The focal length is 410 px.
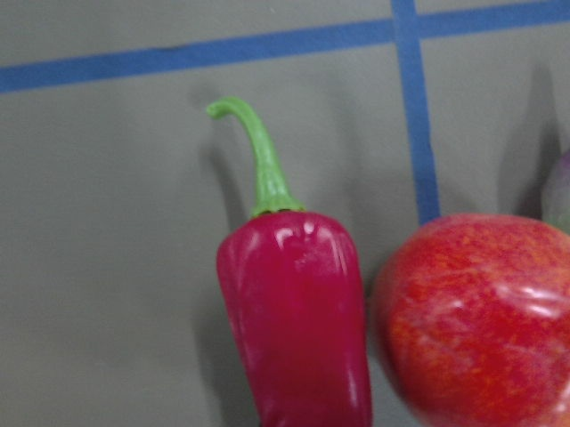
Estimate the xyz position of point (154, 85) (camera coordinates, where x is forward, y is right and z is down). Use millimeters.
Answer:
(168, -53, -53)

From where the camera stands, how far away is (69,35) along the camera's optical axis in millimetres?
165

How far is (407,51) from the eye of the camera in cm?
17.1

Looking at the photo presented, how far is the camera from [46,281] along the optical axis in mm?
172

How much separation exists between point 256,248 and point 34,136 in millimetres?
114

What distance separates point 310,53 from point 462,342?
122 millimetres

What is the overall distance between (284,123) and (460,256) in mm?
88

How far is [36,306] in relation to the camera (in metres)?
0.172

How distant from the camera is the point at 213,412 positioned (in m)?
0.178

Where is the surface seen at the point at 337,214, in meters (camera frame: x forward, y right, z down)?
(0.175, 0.022, 0.000)

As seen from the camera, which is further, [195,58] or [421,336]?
[195,58]

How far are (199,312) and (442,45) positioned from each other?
151 mm

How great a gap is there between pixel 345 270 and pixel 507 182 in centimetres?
10.1

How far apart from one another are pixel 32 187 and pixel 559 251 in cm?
19.1

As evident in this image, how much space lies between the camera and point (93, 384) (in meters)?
0.175

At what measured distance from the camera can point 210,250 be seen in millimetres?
174

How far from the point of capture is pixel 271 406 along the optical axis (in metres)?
0.120

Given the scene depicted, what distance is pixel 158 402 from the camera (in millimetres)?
177

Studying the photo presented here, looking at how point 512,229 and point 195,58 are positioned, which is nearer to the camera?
point 512,229

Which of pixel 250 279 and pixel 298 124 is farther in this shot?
pixel 298 124

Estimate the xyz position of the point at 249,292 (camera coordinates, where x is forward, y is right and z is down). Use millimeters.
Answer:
(118, -10, 22)
